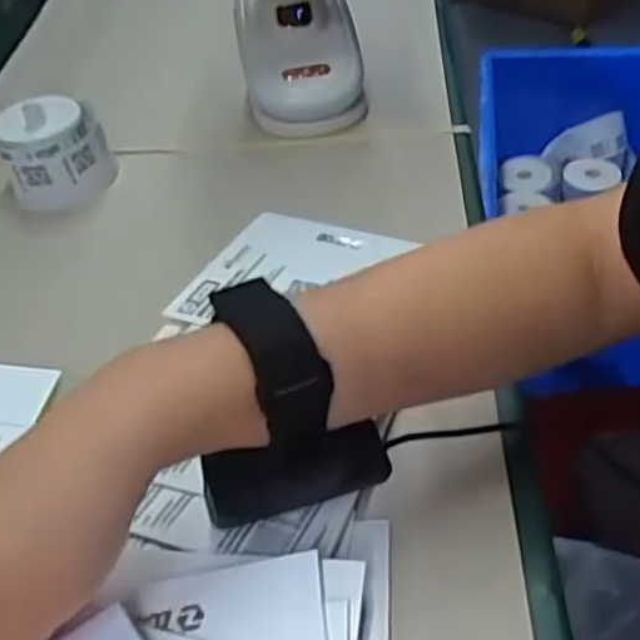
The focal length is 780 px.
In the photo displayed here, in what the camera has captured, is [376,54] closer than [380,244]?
No

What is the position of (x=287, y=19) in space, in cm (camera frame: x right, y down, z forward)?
(-2.1, -21.4, 55.5)

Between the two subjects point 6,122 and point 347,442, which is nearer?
point 347,442

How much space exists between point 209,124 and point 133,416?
2.694 ft

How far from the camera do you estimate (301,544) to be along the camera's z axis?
0.32 metres

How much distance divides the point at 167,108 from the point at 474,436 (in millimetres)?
762

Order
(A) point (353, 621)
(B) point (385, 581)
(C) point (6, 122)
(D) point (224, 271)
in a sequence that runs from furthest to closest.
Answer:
1. (C) point (6, 122)
2. (D) point (224, 271)
3. (B) point (385, 581)
4. (A) point (353, 621)

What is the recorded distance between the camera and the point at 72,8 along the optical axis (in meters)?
0.90

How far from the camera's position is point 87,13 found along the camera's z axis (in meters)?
0.91

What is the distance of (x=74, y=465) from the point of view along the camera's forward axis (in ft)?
0.77

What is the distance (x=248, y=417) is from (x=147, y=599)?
0.288ft

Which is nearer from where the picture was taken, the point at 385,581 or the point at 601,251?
the point at 601,251

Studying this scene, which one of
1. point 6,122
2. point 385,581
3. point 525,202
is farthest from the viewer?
point 525,202

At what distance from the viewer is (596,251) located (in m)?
0.29

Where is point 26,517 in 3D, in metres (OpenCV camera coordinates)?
(-0.080, 0.055, 0.233)

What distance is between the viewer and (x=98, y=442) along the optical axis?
0.24 m

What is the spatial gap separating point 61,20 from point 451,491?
780mm

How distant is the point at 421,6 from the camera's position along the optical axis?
1.16m

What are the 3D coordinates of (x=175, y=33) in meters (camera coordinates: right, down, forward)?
(-0.162, -0.335, 0.930)

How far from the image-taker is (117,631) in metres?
0.28

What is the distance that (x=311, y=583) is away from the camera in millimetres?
293

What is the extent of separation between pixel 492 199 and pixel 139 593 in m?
0.66

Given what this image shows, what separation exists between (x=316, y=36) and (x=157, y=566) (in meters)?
0.39
